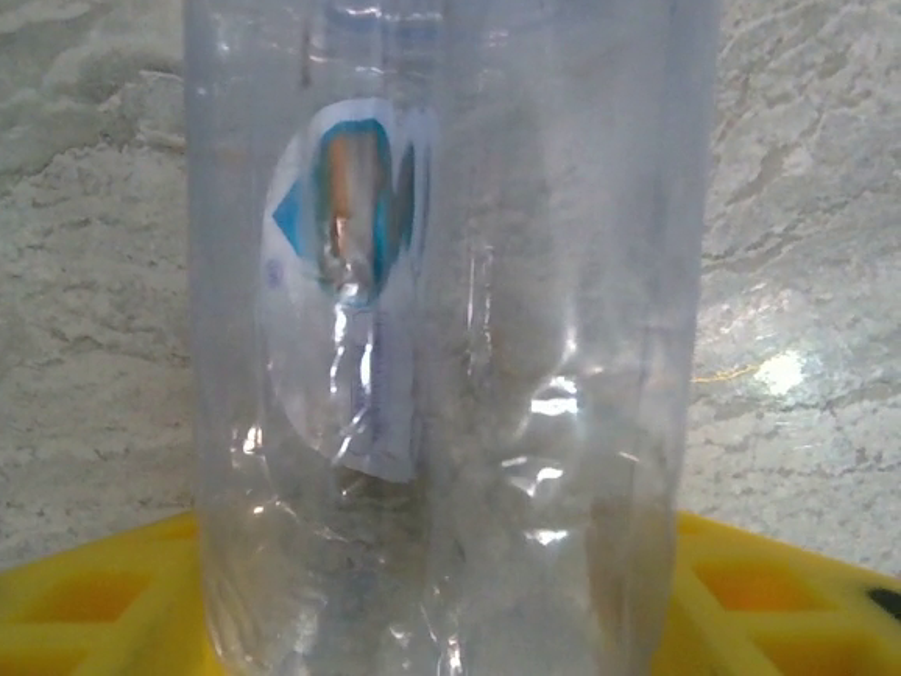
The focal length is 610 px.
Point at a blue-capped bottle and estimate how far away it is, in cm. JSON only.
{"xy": [449, 123], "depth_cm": 9.4}
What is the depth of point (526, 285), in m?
0.099
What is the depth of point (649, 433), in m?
0.107
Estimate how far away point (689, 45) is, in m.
0.097
